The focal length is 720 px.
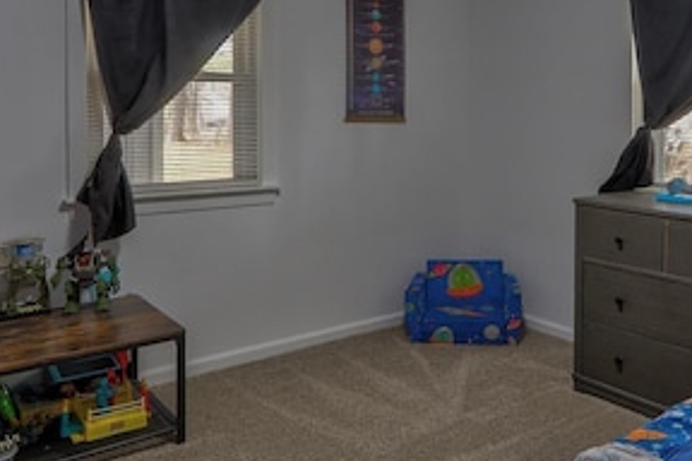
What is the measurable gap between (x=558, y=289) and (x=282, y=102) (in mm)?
1862

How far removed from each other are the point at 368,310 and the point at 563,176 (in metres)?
1.37

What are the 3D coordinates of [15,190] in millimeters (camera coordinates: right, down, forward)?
(-1362, -192, 3281)

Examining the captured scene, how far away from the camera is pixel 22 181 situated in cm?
329

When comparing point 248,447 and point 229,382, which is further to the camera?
point 229,382

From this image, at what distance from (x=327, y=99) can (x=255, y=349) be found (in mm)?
1367

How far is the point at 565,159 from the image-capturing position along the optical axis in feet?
12.9

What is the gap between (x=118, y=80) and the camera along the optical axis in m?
3.34

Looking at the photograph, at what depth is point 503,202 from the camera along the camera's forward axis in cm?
438

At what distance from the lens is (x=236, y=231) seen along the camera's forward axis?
12.5ft

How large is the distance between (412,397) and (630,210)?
128 centimetres

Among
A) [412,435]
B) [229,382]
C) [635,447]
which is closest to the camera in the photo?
[635,447]

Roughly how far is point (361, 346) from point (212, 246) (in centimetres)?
98

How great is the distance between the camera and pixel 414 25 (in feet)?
13.8

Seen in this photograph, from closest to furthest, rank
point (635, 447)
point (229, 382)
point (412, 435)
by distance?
point (635, 447) → point (412, 435) → point (229, 382)

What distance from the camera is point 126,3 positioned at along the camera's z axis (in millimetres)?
3313

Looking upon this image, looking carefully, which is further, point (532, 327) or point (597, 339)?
point (532, 327)

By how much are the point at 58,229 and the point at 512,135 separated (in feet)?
8.07

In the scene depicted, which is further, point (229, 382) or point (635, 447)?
point (229, 382)

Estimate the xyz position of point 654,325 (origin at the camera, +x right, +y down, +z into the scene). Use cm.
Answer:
(131, 40, 299)

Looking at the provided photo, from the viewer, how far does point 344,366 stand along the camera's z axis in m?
3.80

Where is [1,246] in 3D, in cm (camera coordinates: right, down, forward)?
(-138, 4, 323)

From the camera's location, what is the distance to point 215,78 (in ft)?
12.2
